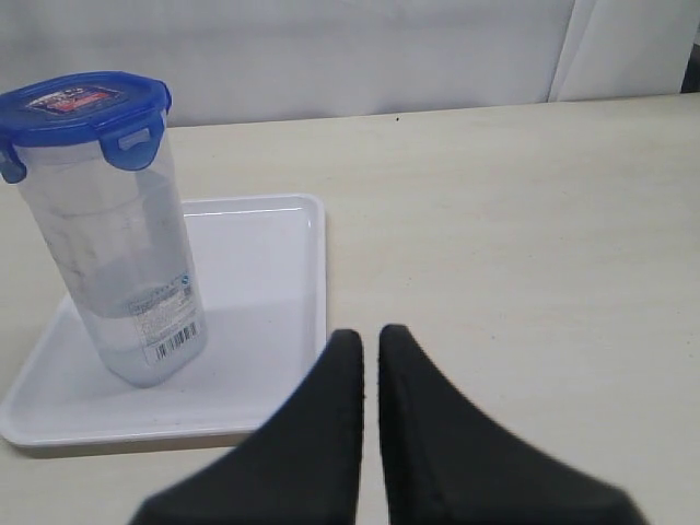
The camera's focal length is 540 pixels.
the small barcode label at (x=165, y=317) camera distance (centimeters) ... 34
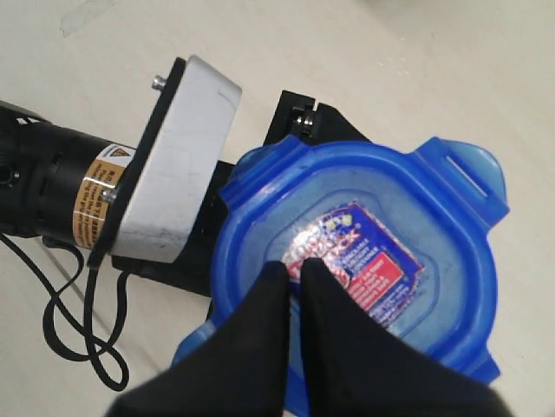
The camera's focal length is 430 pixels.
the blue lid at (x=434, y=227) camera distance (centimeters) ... 14
